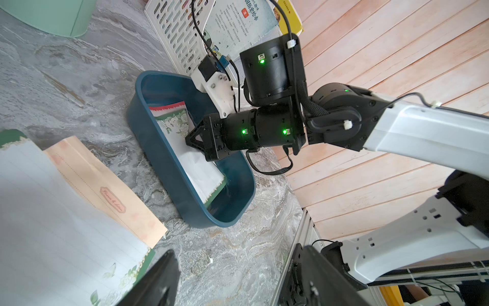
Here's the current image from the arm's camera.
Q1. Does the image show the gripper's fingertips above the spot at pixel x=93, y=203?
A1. no

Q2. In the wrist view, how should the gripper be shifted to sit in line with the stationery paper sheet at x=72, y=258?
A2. left 14.3 centimetres / down 5.0 centimetres

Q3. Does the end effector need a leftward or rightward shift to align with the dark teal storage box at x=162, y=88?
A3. left

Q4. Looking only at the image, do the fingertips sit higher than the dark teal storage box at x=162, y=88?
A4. no

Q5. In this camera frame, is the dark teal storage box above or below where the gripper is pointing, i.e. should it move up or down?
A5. up

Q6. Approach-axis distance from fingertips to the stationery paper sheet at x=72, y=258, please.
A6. about 3.0 centimetres

